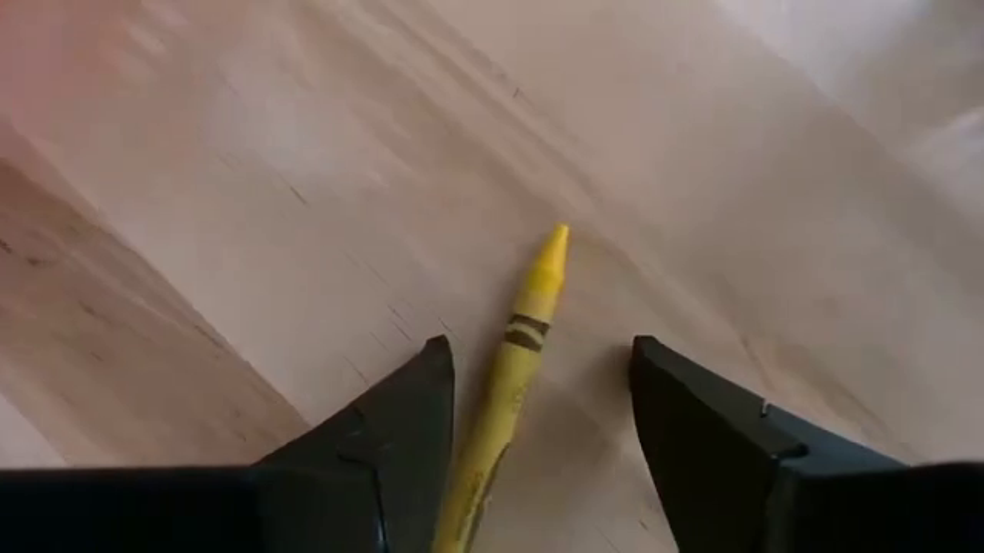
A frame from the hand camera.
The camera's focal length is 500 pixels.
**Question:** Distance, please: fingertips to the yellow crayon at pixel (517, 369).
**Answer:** 1.0 centimeters

